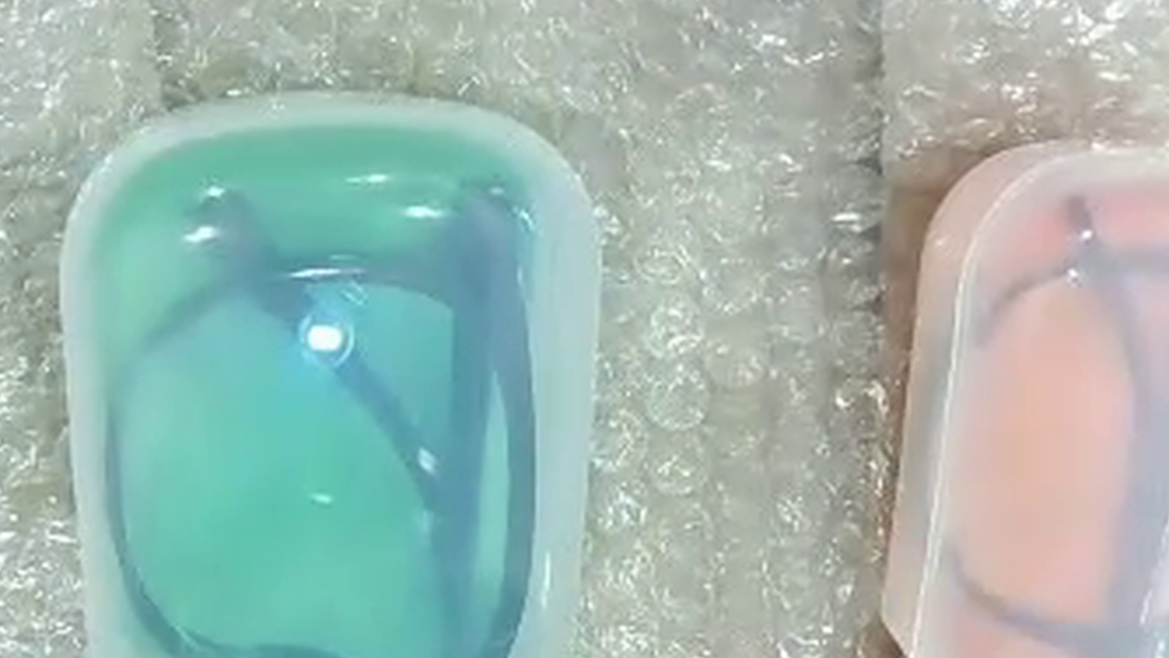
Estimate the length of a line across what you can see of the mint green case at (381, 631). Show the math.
Actual span ≈ 6.4 cm
Edge pixels: (89, 631), (572, 631)
Span in pixels = 572 − 89 = 483 px
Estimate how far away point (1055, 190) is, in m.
0.144
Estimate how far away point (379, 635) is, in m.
0.148
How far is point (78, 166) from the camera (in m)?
0.151
